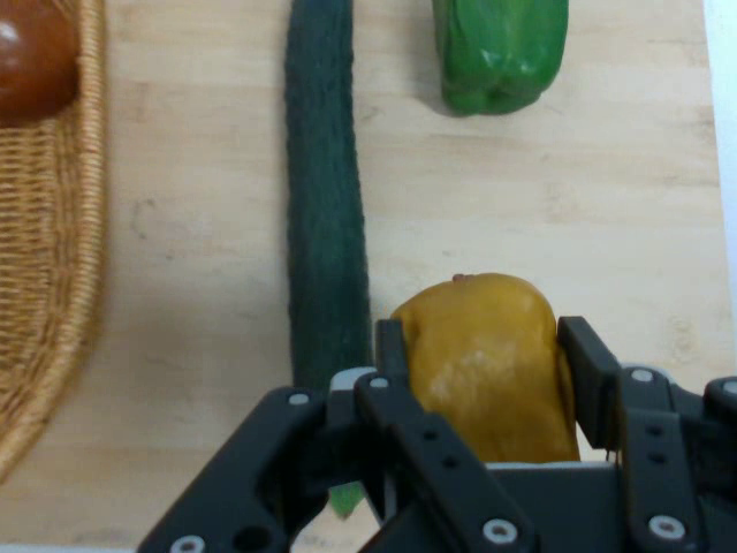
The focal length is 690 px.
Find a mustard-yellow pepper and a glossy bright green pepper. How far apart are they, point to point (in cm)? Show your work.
Mustard-yellow pepper: pixel (489, 364), depth ≈ 17.6 cm
Glossy bright green pepper: pixel (501, 45), depth ≈ 32.8 cm
Difference across the image ≈ 13.4 cm
Depth difference = 32.8 - 17.6 = 15.2 cm
Distance = √(difference across the image² + depth difference²) = √(13.4² + 15.2²) = 20.3 cm
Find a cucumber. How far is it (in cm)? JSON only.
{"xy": [326, 195], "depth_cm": 33.4}
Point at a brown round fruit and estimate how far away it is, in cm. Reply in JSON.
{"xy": [33, 63], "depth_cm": 32.3}
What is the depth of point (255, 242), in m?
0.357
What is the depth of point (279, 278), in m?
0.353
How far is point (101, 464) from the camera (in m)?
0.327
